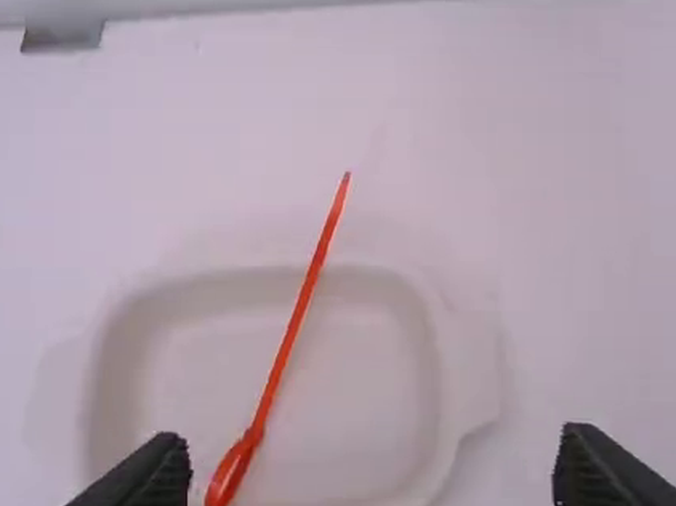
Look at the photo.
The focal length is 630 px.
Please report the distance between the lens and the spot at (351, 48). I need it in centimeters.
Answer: It's 48.3 cm away.
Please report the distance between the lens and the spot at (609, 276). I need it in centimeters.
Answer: It's 37.5 cm away.
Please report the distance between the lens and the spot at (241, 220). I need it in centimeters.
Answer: It's 41.8 cm away.
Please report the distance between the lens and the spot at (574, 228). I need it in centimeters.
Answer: It's 39.3 cm away.
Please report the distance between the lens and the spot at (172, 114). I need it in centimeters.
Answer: It's 46.6 cm away.
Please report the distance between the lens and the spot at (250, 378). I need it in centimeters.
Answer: It's 36.4 cm away.
